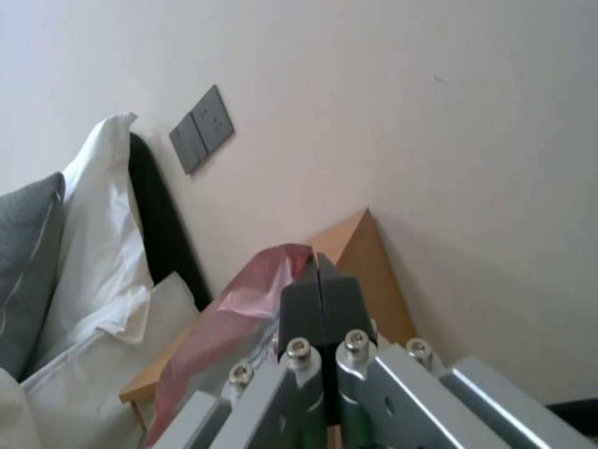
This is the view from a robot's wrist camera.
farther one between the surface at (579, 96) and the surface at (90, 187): The surface at (90, 187).
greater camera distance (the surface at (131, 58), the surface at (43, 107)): The surface at (43, 107).
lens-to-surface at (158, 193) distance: 78.1 cm.
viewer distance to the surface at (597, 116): 42.6 cm.
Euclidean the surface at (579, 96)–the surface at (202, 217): 75.2 cm.
